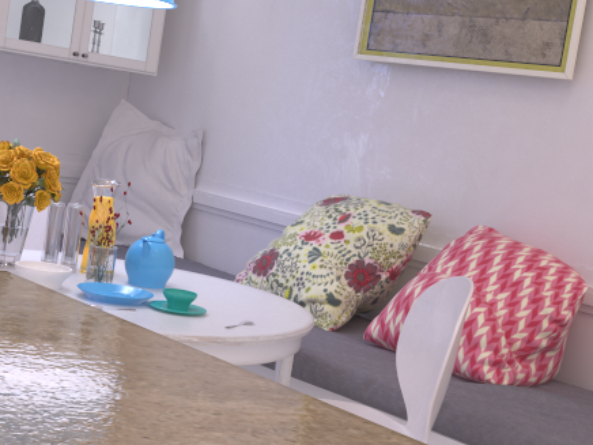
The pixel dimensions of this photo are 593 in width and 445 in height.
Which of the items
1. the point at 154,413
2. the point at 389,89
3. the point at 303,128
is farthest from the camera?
the point at 303,128

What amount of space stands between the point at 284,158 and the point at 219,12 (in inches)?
31.2

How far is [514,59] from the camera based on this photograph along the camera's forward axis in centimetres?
393

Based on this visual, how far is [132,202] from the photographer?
5244 millimetres

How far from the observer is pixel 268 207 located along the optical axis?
486cm

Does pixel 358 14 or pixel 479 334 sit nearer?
pixel 479 334

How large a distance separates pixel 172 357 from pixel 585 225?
2.54 metres

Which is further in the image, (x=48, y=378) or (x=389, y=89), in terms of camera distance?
(x=389, y=89)

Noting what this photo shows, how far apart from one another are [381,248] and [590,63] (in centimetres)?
89

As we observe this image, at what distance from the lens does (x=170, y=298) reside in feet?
9.81

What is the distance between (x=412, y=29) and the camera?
4.27 m

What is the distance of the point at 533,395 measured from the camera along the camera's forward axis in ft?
11.0

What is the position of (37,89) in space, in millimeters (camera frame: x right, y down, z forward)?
(-1155, -594, 5365)

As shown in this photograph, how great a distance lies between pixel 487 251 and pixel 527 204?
325 mm

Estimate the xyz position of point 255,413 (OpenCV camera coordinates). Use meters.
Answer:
(-0.04, 0.20, 1.26)

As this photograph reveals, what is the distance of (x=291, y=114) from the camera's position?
482 cm

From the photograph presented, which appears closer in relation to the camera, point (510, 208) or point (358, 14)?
point (510, 208)

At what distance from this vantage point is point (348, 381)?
341 centimetres

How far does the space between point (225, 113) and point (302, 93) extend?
49 centimetres

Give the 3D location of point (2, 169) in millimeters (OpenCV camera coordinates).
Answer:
(-781, -141, 3188)

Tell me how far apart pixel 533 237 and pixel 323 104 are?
114 cm

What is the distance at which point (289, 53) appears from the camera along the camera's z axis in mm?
4851

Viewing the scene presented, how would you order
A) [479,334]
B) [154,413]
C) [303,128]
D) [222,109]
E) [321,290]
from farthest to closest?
[222,109]
[303,128]
[321,290]
[479,334]
[154,413]
